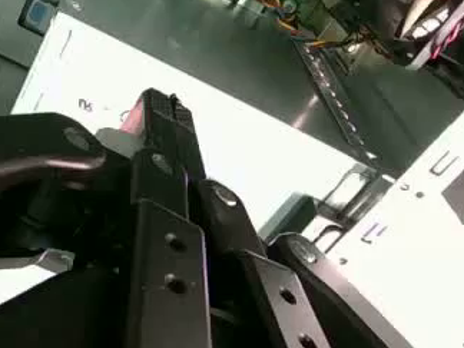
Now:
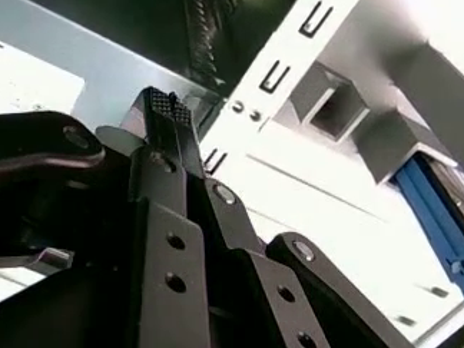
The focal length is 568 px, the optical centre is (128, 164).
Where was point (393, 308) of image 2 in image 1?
[458, 335]
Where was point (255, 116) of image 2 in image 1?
[419, 195]
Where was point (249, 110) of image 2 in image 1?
[415, 190]
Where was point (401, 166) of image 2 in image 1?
out of view
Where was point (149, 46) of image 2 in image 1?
[311, 125]
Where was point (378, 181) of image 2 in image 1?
out of view
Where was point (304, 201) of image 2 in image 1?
hidden
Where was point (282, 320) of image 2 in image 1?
on the gripper
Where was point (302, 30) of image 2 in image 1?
out of view
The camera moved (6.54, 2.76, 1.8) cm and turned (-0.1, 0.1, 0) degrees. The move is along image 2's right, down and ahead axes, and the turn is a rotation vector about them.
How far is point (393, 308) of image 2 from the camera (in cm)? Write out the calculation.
Match in image 1: (458, 335)
Lens distortion: small
With the camera's turn undone = (458, 335) rotated by (0.1, -0.1, 0) degrees = (457, 334)
Shift in x = 457 - 393 = 64 px
Pixels from centre = 457 - 128 = 329 px
Depth = (focal length * move right - pixels from centre * move ahead) / shift = (568 * 6.54 - 329 * 1.8) / 64 = (3714.72 - 592.2) / 64 = 3122.52 / 64 = 48.8 cm
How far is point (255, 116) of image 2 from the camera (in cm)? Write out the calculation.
Match in image 1: (419, 195)
Lens distortion: small
With the camera's turn undone = (419, 195) rotated by (0.1, -0.1, 0) degrees = (418, 194)
Shift in x = 418 - 255 = 163 px
Pixels from centre = 418 - 128 = 290 px
Depth = (focal length * move right - pixels from centre * move ahead) / shift = (568 * 6.54 - 290 * 1.8) / 163 = (3714.72 - 522) / 163 = 3192.72 / 163 = 19.6 cm
